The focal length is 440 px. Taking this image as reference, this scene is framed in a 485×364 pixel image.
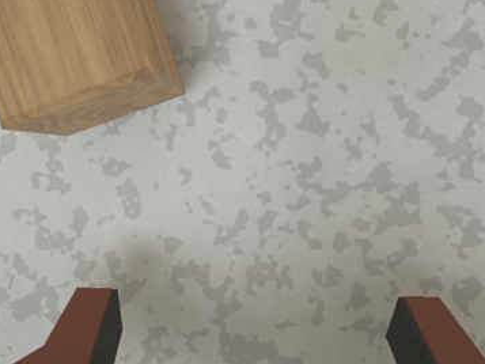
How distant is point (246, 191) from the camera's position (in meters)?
0.120

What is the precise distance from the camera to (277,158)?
0.119 meters

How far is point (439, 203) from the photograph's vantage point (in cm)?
11.9

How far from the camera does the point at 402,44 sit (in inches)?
4.59

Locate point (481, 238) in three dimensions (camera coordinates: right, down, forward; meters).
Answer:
(0.063, 0.015, 0.119)

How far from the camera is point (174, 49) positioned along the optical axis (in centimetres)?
11.8

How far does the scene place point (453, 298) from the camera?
120 millimetres

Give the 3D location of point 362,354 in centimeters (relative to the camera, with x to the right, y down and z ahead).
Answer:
(3.3, 4.7, 12.2)

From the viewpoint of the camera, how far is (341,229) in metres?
0.120

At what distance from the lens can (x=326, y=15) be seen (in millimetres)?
117

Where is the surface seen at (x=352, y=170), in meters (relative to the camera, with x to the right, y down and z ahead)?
(0.029, -0.003, 0.119)

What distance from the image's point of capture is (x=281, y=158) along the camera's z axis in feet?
0.390
